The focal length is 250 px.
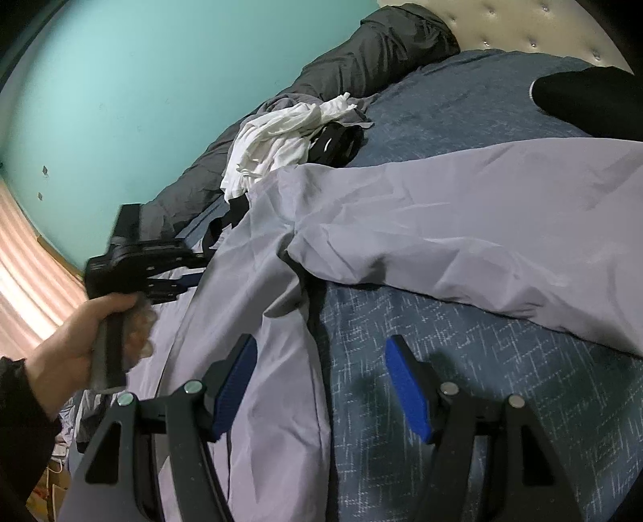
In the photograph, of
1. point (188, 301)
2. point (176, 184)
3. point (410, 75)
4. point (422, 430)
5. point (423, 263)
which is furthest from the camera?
point (176, 184)

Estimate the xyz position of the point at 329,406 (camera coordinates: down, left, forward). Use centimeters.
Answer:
(9.0, -0.6, 15.0)

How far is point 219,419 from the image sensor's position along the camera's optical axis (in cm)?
6.7

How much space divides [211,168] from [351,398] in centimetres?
92.2

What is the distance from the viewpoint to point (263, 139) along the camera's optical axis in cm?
44.3

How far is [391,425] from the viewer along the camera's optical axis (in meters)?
0.118

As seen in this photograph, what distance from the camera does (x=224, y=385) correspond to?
78 millimetres

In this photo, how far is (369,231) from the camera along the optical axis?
180 mm

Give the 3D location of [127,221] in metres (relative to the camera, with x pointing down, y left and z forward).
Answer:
(-0.061, 0.222, 0.215)

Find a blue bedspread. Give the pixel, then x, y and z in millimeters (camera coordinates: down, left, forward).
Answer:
[462, 362], at (50, -80, 116)

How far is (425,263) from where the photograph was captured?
143 millimetres

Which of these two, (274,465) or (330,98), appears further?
(330,98)

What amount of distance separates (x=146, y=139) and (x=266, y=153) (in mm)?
989

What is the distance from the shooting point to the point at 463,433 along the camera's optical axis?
5.0 cm

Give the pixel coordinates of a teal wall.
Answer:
(140,80)

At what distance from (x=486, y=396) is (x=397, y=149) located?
33.7 centimetres

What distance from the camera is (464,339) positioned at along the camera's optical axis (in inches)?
4.88

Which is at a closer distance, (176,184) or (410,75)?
(410,75)

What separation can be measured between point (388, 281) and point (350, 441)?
0.114 m
